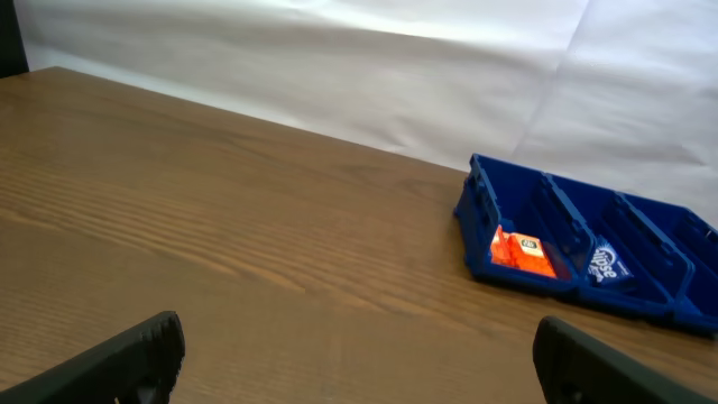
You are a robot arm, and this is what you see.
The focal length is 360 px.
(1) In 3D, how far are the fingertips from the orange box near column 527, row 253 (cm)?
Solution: 34.5 centimetres
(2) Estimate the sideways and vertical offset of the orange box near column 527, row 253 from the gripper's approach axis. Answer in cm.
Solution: Right 17.1 centimetres, down 14.6 centimetres
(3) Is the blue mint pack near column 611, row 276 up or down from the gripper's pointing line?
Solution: Down
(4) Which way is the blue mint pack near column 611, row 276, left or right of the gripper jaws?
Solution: Right
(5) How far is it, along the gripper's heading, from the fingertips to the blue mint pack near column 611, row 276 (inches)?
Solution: 9.7 inches
